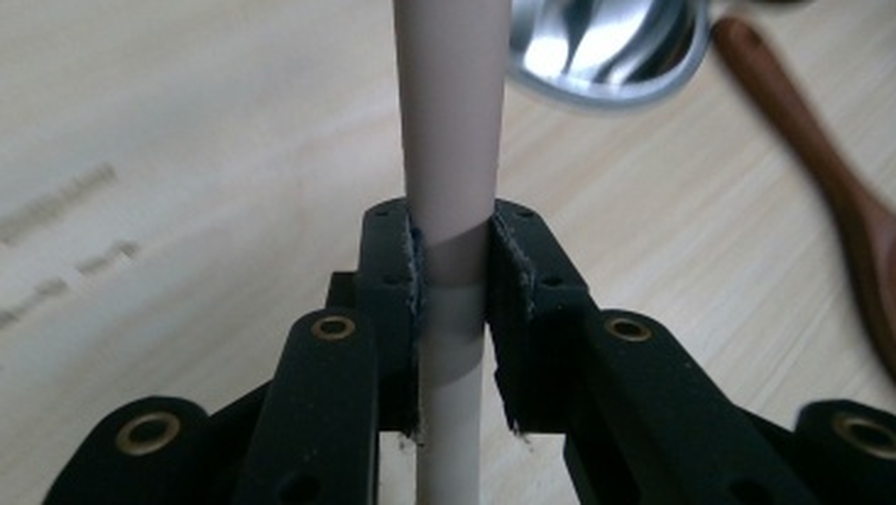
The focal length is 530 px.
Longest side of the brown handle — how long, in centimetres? 10.1 centimeters
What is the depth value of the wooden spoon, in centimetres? 22.6 centimeters
